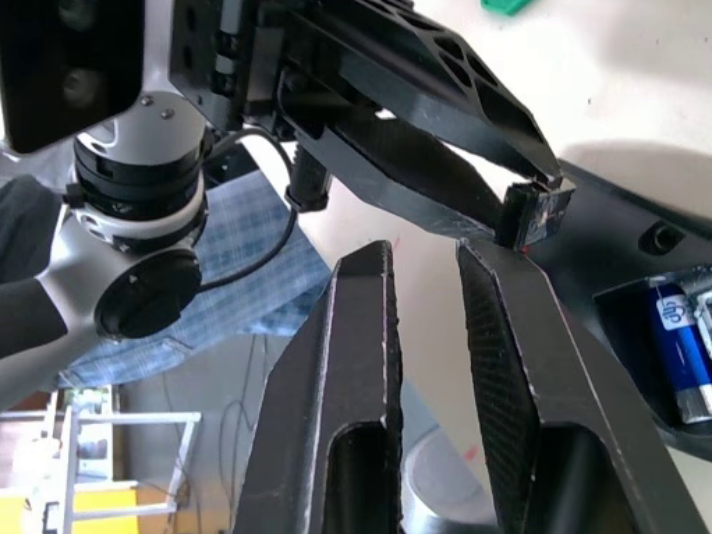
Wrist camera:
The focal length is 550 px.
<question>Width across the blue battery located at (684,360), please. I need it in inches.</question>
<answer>0.4 inches or so.</answer>
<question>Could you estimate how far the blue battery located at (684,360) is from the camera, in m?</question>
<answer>I'd say 0.139 meters.</answer>
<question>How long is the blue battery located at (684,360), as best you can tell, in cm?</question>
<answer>It comes to about 3.5 centimeters.</answer>
